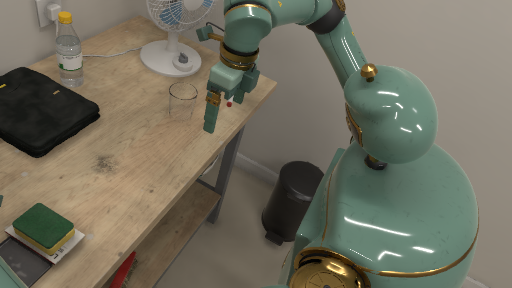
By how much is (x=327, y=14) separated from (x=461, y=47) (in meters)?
0.83

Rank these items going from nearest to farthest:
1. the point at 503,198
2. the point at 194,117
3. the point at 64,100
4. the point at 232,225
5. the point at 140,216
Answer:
the point at 140,216 → the point at 64,100 → the point at 194,117 → the point at 503,198 → the point at 232,225

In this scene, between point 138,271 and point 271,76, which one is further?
point 271,76

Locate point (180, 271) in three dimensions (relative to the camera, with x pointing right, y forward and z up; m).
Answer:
(-0.342, 1.701, -0.577)

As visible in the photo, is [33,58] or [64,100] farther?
[33,58]

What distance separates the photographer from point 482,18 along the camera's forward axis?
1290 mm

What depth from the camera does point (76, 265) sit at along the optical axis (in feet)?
2.44

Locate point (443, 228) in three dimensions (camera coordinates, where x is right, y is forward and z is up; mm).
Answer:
(281, 563, -127)

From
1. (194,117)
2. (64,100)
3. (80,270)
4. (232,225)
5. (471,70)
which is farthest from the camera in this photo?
(232,225)

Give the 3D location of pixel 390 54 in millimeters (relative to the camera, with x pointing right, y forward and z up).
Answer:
(535, 1494, 356)

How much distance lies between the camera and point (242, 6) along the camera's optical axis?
1.908ft

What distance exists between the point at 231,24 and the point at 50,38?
83.9cm

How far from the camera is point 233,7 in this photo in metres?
0.59

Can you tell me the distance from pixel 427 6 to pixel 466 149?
625 mm

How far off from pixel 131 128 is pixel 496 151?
1.41 m

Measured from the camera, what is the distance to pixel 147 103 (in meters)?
1.13

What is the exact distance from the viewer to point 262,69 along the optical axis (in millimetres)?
1796

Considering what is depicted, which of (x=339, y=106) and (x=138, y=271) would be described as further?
(x=339, y=106)

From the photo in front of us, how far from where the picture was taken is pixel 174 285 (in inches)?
64.97

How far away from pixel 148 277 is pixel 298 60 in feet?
3.58

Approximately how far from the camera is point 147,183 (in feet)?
3.02

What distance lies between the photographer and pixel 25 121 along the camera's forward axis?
913 mm

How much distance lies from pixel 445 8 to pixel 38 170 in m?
1.37
